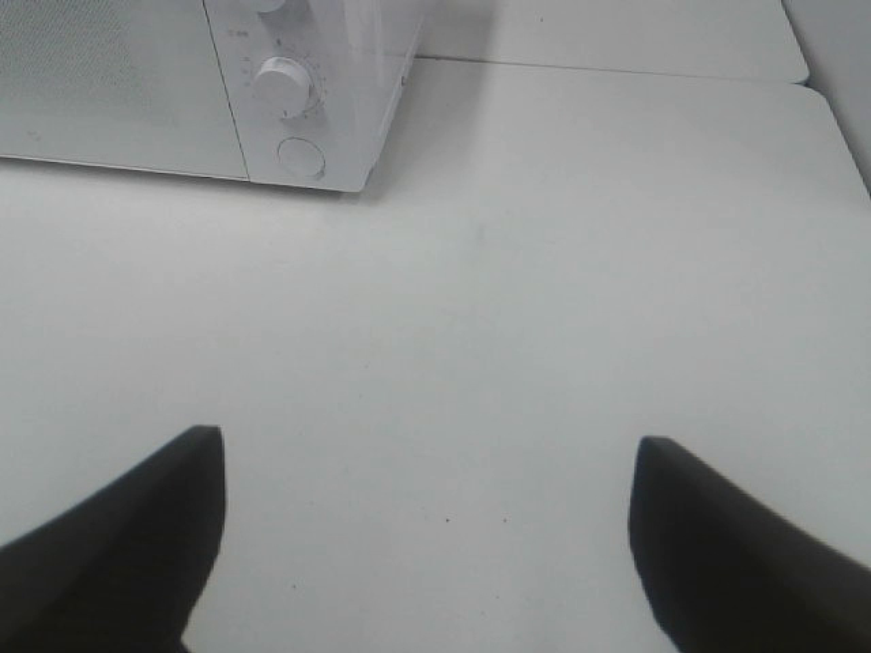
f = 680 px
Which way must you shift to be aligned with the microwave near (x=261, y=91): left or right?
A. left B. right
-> A
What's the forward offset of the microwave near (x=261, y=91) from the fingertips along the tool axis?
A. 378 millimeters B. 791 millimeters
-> A
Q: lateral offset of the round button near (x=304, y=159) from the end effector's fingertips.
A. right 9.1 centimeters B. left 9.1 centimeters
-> B
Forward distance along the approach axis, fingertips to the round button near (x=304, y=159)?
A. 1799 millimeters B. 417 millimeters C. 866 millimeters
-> B
